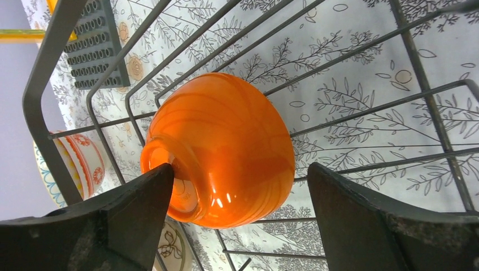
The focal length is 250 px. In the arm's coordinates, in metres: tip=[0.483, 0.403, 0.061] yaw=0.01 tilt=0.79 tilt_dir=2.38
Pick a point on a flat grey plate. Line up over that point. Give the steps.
Flat grey plate: at (96, 51)
Where the gripper would land: (240, 168)
Offset right in the picture ≈ -0.240 m
Offset up in the picture ≈ 0.068 m
Picture right, in the arm's axes = (cos(yaw), sin(yaw)) = (cos(0.01), sin(0.01)) = (1.000, 0.010)
Picture up, in the arm's axes = (-sin(yaw), cos(yaw)) = (-0.010, 1.000)
Move = offset right × picture right + offset up × picture up = -0.240 × (1.000, 0.010) + 0.068 × (-0.010, 1.000) = (-0.241, 0.066) m
Goal = tip + move = (0.483, 0.403) + (-0.241, 0.066) = (0.242, 0.469) m
Distance to move = √((-0.241)² + 0.066²) = 0.250 m
Lined up before moving (within 0.02 m)? 0.250 ≥ 0.02, so no
